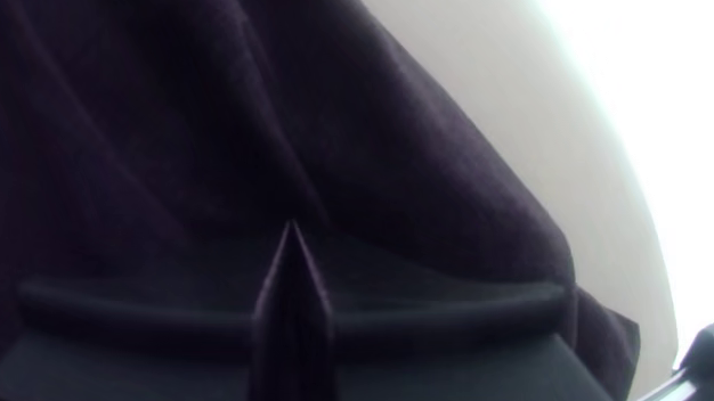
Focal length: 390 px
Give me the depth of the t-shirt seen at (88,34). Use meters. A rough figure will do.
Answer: 0.09 m
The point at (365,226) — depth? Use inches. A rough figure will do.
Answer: 5 in
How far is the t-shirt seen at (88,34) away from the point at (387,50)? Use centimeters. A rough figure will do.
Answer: 10 cm
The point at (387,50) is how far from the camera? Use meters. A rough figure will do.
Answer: 0.12 m
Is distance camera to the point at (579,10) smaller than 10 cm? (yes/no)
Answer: no
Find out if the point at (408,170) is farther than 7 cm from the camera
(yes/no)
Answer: yes
